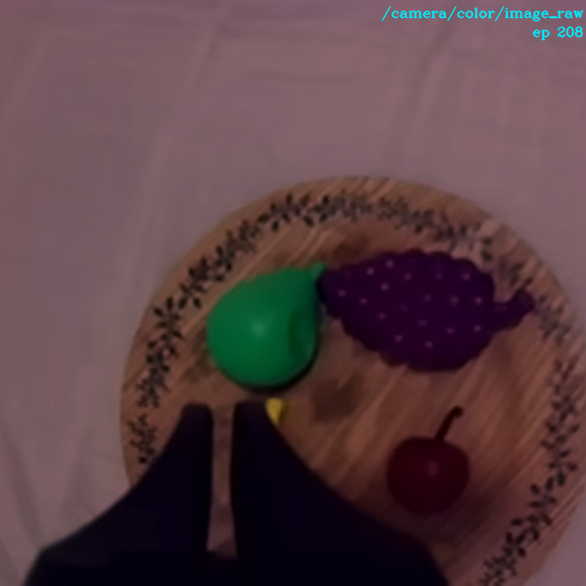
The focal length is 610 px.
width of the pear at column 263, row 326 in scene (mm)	71
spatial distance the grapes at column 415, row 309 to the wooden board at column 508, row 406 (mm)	96
